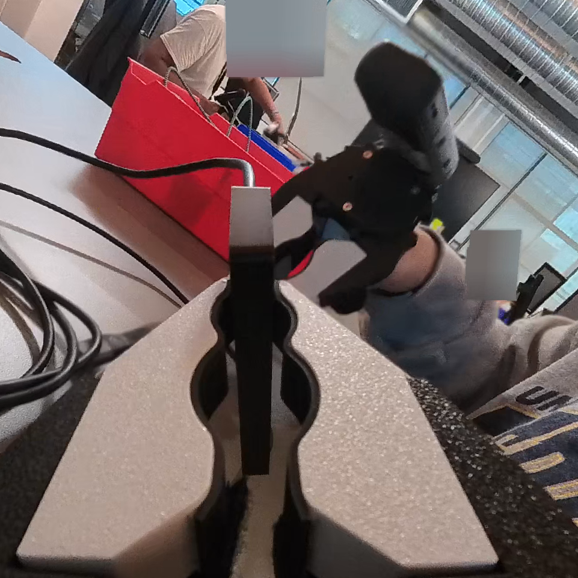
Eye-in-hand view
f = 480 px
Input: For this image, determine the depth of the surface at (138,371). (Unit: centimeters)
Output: 9.3
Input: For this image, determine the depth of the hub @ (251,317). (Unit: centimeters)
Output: 12.2
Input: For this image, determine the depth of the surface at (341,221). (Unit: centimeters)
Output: 32.4
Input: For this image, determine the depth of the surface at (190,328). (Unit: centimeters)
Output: 10.7
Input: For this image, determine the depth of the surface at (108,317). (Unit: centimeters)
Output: 27.6
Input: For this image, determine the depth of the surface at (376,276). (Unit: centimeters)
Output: 30.0
